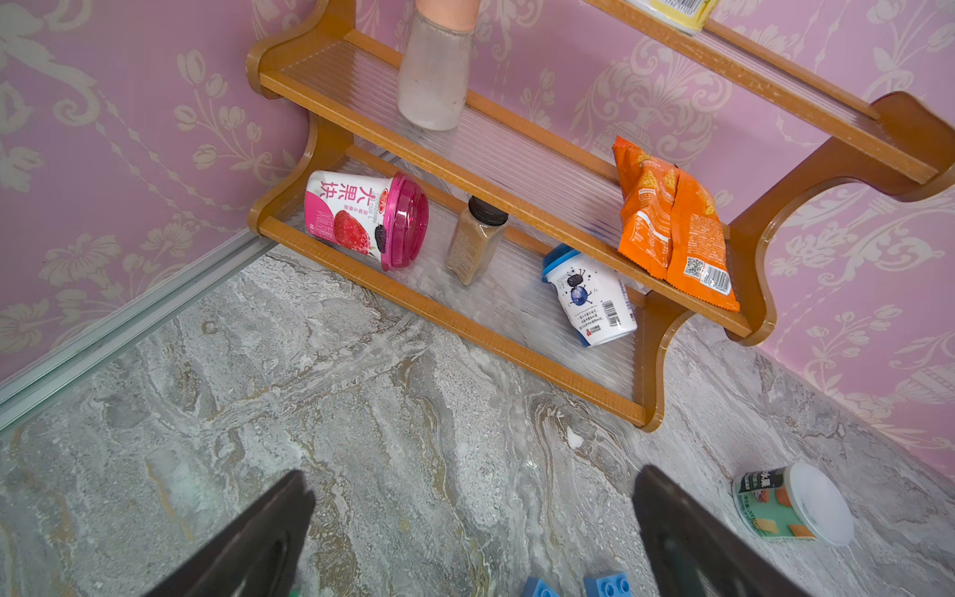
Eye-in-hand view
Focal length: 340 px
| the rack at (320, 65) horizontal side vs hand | left |
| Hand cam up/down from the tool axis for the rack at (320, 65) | up |
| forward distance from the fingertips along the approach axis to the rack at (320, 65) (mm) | 319 |
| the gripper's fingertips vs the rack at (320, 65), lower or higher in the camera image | lower |
